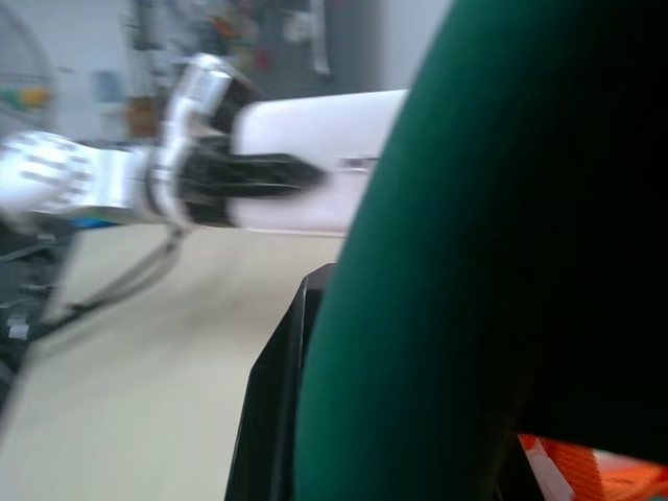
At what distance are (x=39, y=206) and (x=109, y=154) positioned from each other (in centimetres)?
5.6

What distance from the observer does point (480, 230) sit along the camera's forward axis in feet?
0.184

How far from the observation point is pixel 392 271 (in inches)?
2.36

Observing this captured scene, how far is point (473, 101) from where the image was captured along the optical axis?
0.180 feet

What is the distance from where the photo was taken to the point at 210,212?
0.851 feet

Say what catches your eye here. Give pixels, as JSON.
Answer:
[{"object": "box", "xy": [312, 157]}]

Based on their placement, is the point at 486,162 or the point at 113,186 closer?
the point at 486,162

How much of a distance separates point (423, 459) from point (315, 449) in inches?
0.64

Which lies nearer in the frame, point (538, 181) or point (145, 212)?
point (538, 181)

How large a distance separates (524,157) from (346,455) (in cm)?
4.9

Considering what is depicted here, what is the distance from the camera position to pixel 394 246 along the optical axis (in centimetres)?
6.1

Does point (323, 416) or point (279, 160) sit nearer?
point (323, 416)

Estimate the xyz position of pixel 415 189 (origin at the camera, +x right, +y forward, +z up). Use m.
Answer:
(0.013, 0.059, 0.009)

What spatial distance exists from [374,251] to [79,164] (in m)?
0.289

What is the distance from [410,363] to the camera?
5.8 cm

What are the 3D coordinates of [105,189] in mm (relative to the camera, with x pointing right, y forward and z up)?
(-155, 284, 42)

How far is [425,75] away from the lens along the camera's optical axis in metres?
0.061

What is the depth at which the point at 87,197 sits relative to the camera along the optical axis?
283mm
